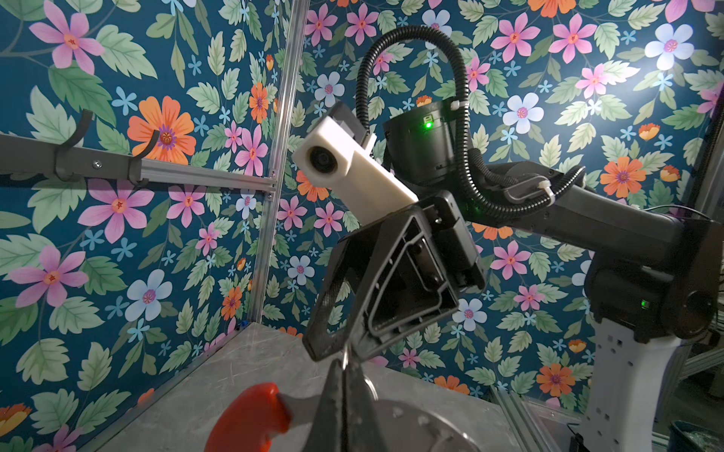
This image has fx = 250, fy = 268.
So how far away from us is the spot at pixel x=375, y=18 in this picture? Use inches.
26.6 in
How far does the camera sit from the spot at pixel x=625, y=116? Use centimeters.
57.9 cm
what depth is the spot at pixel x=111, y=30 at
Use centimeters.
31.8 cm
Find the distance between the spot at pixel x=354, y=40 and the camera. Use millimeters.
691 mm
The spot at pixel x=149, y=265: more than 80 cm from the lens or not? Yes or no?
No
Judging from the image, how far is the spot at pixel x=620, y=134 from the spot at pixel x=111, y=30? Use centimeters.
96.7 cm
